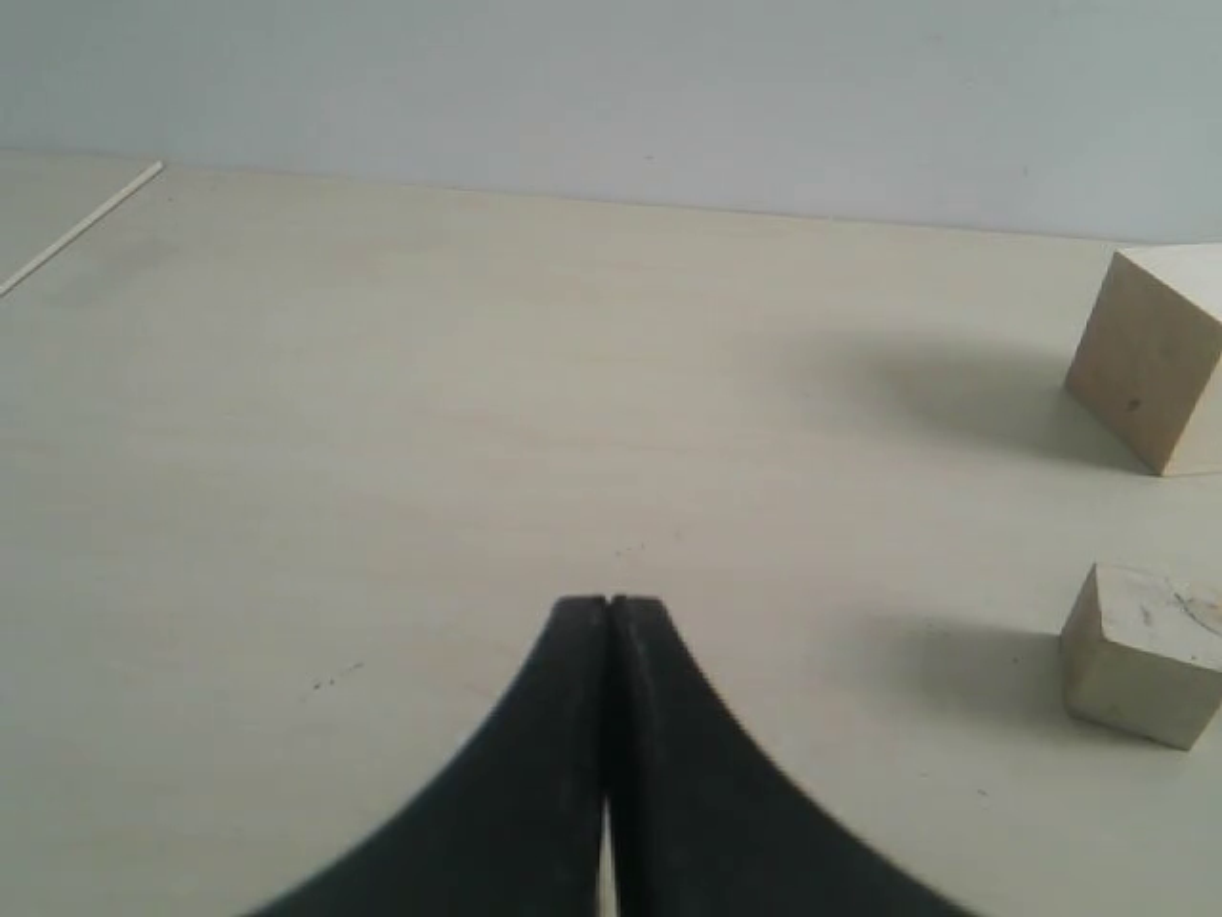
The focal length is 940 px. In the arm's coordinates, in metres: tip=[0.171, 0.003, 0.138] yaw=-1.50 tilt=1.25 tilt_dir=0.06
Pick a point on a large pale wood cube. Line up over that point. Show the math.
Large pale wood cube: at (1142, 371)
Going straight down, the gripper lands: below the image
Gap right in the image ≈ 0.254 m
Gap up in the image ≈ 0.283 m
Image right, in the arm's axes = (cos(yaw), sin(yaw)) = (cos(-1.50), sin(-1.50)) = (0.071, -0.997)
Image up, in the arm's axes = (-sin(yaw), cos(yaw)) = (0.997, 0.071)
Move = gap right · image right + gap up · image up = 0.254 · (0.071, -0.997) + 0.283 · (0.997, 0.071) = (0.300, -0.233) m
Goal = tip + move = (0.171, 0.003) + (0.300, -0.233) = (0.471, -0.230) m
Distance to move = √(0.300² + (-0.233)²) = 0.380 m
Lined up already (within 0.02 m)? 0.380 ≥ 0.02, so no
